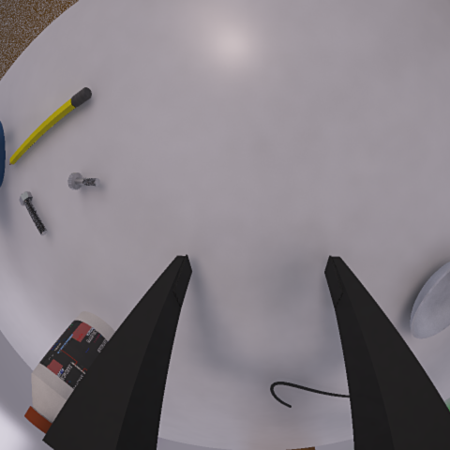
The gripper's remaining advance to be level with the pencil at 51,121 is 0.027 m.
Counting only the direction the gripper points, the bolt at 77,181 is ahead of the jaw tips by 0.015 m.
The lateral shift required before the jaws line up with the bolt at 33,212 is 0.198 m to the left.
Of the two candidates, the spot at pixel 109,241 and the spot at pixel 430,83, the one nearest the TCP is the spot at pixel 109,241.
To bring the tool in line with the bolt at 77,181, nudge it left.
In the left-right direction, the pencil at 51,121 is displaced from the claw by 0.148 m to the left.
